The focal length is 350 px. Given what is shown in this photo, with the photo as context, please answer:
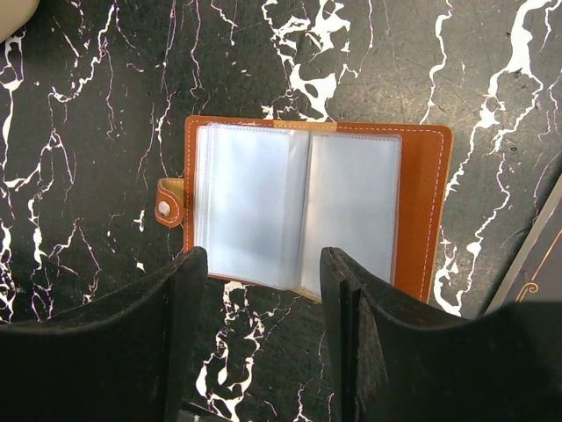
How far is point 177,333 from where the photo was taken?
100 mm

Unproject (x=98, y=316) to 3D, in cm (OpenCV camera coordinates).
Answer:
(-3.9, 2.2, 7.2)

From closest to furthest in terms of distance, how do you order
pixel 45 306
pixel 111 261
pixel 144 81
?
pixel 144 81
pixel 111 261
pixel 45 306

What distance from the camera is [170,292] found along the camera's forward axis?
3.68 inches

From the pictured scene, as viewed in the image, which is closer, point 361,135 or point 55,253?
point 361,135

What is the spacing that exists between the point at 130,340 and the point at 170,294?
2.6 centimetres

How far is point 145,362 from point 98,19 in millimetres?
237

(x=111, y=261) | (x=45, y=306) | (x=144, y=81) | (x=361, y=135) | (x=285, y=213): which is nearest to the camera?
(x=361, y=135)

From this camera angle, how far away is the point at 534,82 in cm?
16.8

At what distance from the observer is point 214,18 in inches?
8.03

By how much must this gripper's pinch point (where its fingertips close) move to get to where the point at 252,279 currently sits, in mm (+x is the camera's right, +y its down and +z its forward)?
(-10, 23, 64)

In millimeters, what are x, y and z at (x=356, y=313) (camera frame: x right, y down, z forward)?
(19, 25, 87)

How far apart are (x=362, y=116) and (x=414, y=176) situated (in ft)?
0.18

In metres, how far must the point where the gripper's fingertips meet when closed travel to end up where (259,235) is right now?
0.06

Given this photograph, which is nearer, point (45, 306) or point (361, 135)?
point (361, 135)

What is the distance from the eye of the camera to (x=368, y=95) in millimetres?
189

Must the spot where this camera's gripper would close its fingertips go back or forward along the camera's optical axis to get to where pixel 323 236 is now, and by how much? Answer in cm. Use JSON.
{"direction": "forward", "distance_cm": 4.7}

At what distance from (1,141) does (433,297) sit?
33.0 cm

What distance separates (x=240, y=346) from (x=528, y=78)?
231 millimetres

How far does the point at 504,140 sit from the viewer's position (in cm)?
17.6

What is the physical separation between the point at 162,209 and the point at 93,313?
0.12 metres

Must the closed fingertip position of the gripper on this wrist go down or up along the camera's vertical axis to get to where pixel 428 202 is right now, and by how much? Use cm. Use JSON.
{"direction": "up", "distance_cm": 2.2}

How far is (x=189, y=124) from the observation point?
8.44 inches

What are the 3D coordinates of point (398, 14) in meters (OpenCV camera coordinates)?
(0.061, -0.104, 0.178)

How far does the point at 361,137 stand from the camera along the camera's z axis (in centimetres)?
16.8

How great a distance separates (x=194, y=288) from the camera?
12.3cm

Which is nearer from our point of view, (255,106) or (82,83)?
(255,106)
